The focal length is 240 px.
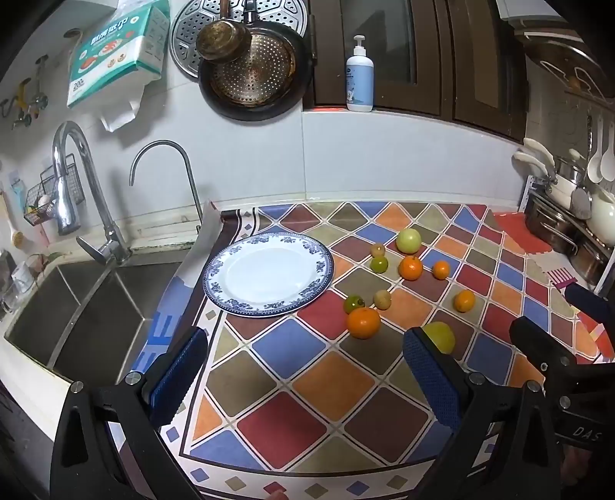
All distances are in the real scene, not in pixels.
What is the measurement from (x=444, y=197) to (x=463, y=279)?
285 millimetres

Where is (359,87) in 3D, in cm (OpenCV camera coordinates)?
(11.7, -36.9, 39.5)

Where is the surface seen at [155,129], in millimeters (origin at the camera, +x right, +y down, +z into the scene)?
(-346, -306, 405)

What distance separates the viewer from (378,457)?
162 mm

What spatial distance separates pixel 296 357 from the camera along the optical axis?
0.879 ft

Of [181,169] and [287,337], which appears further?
[181,169]

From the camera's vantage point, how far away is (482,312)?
0.293 meters

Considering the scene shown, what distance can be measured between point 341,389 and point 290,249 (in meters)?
0.277

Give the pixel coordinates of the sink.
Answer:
(88,308)

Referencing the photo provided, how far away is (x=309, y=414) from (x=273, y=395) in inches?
1.79

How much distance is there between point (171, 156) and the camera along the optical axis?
1.484ft

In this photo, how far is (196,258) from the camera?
16.50 inches

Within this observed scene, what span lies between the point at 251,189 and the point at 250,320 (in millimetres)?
325

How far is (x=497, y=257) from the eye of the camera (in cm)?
40.0

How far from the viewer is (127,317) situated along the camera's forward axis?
35.3cm

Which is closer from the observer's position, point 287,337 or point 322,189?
point 287,337

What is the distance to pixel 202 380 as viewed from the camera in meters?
0.240

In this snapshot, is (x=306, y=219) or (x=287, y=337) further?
(x=306, y=219)

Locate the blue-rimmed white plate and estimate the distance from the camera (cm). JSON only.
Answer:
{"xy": [246, 304], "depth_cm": 32.9}
